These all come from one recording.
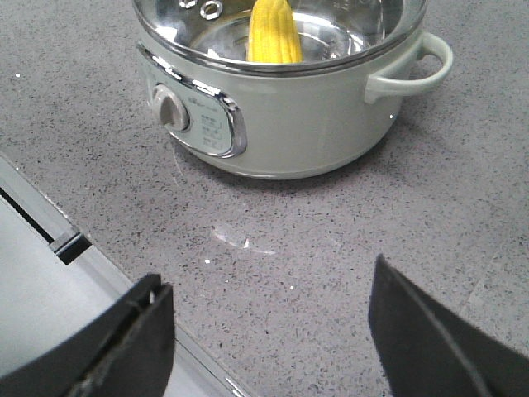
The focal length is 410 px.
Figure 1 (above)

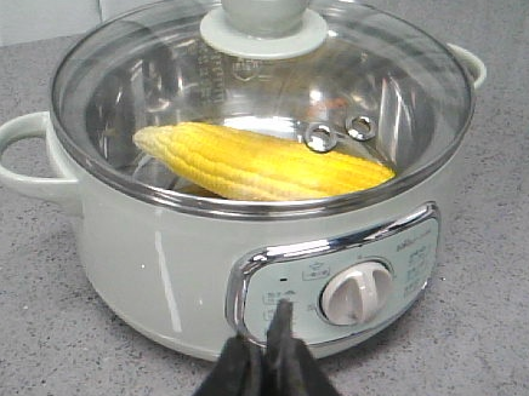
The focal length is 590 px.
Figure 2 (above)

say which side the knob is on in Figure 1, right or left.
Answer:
Left
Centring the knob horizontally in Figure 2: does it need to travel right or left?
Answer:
Left
